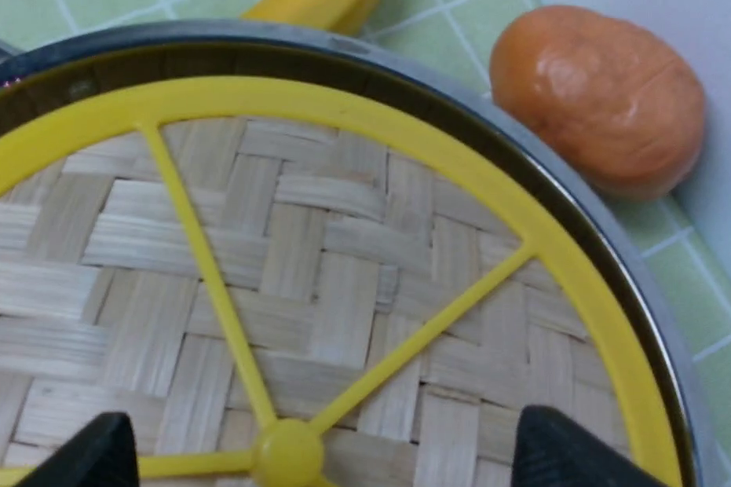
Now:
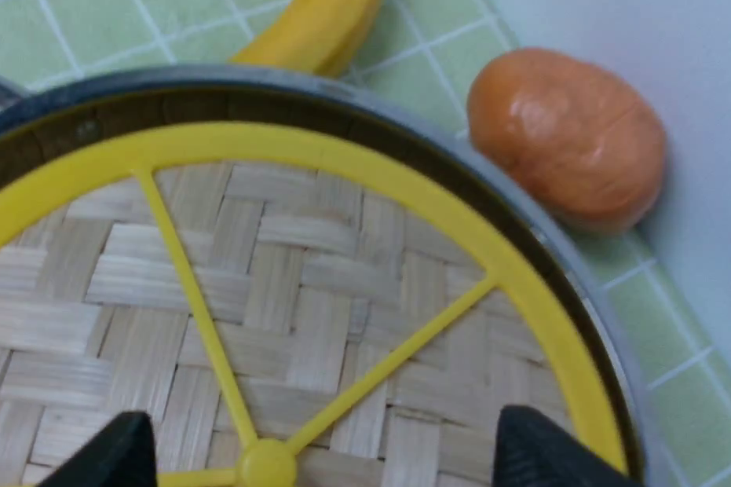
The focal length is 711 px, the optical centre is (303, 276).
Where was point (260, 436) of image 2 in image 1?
[280, 415]
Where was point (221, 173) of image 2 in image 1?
[234, 129]
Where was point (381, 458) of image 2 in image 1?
[414, 441]
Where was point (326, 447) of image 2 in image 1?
[353, 428]
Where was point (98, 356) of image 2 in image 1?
[96, 323]
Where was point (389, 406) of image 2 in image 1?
[422, 384]
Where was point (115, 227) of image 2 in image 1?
[117, 183]
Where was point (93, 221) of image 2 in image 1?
[93, 176]
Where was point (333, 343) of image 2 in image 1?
[358, 310]
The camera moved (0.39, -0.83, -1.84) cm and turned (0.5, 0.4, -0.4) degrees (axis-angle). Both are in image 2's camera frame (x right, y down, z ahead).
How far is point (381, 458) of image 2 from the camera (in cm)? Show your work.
Match in image 1: (414, 441)
Lens distortion: small
Without the rotation = (414, 441) rotated by (-0.5, -0.4, 0.4) degrees = (408, 448)
Disparity in x = 408 − 381 = 27 px
Pixels from centre = 408 − 303 = 105 px
Depth = (focal length × move right − pixels from centre × move ahead) / disparity = (711 × 0.39 − 105 × (-1.84)) / 27 = (277.29 − (-193.2)) / 27 = 470.49 / 27 = 17.4 cm
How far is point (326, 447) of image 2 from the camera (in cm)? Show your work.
Match in image 1: (353, 428)
Lens distortion: small
Without the rotation = (353, 428) rotated by (-0.5, -0.4, 0.4) degrees = (347, 435)
Disparity in x = 347 − 326 = 21 px
Pixels from centre = 347 − 303 = 44 px
Depth = (focal length × move right − pixels from centre × move ahead) / disparity = (711 × 0.39 − 44 × (-1.84)) / 21 = (277.29 − (-80.96)) / 21 = 358.25 / 21 = 17.1 cm
